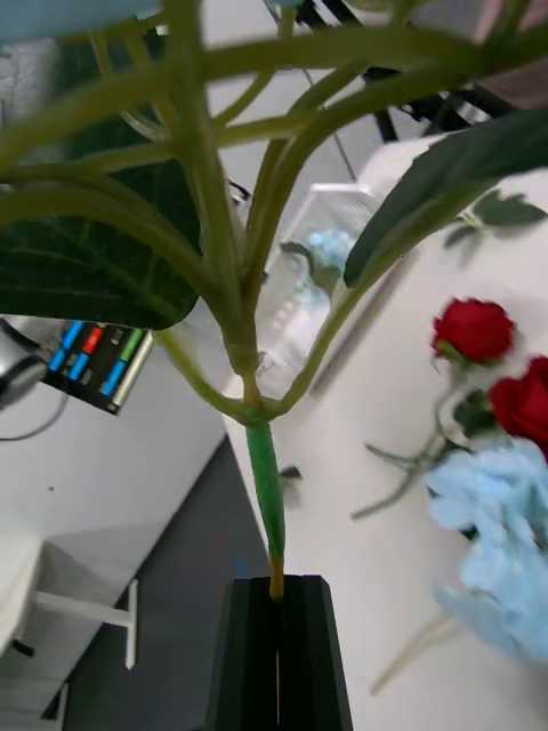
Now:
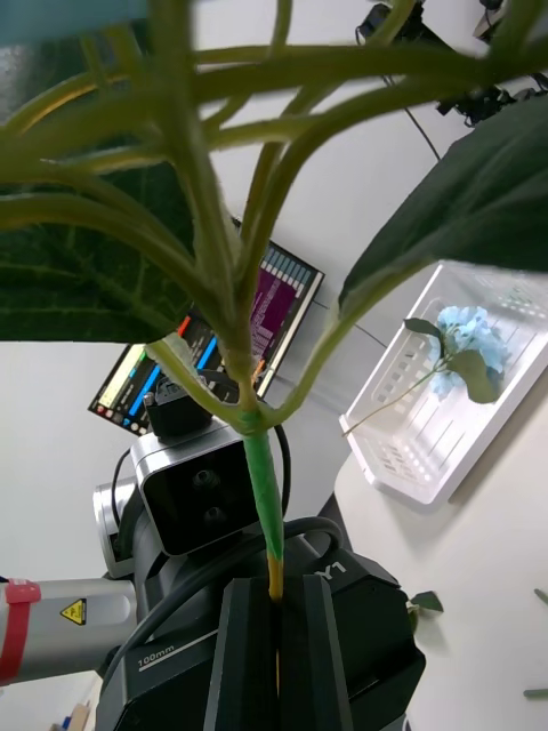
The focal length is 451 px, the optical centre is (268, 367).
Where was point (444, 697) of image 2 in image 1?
[298, 539]
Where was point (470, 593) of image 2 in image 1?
[322, 460]
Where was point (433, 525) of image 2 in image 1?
[298, 417]
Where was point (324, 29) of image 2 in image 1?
out of view
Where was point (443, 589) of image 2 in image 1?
[303, 463]
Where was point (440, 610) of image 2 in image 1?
[299, 478]
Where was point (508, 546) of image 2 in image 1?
[351, 419]
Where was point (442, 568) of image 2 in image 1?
[303, 447]
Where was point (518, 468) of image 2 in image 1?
[363, 360]
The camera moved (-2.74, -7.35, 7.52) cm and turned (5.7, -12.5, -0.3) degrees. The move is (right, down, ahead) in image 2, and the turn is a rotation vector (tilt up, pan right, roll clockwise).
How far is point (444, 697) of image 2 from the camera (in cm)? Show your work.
In image 1: (298, 539)
Lens distortion: too large to triangulate
Depth ≈ 51.2 cm
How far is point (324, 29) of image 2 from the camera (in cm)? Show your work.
In image 1: out of view, so can't triangulate
Depth ≈ 185.0 cm
